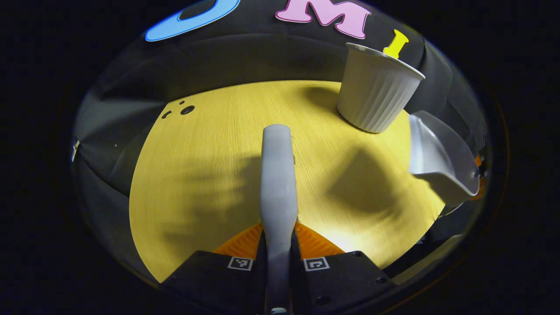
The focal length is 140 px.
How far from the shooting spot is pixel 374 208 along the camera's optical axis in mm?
210

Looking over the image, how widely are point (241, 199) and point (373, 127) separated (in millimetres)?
378

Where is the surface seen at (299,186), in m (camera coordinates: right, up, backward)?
(0.034, -0.050, -0.236)

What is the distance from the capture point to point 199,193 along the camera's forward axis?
0.216 metres

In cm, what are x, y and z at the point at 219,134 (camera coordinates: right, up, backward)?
(-13.8, 7.0, -29.8)

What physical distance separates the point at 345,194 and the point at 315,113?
0.831ft

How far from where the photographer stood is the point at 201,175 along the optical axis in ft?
0.777

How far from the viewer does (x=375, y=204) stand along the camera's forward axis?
8.46 inches

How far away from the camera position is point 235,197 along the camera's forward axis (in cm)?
21.8

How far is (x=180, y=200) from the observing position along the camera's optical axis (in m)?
0.203

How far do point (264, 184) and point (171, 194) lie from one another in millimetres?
220

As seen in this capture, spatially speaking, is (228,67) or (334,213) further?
(228,67)

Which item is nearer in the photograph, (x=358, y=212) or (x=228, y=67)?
(x=358, y=212)

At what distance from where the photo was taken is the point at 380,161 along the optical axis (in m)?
0.273

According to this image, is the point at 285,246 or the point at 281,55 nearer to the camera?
the point at 285,246

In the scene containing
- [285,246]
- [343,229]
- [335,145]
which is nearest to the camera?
[285,246]

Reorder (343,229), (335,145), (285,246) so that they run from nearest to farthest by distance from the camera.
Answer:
(285,246), (343,229), (335,145)

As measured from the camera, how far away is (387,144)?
308 mm

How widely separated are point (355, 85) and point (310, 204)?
321 millimetres

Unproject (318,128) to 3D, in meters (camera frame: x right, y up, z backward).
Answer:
(0.095, 0.088, -0.322)

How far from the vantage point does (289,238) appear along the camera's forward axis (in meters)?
0.103

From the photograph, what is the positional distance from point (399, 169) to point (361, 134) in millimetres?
150

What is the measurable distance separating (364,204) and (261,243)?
0.210 m
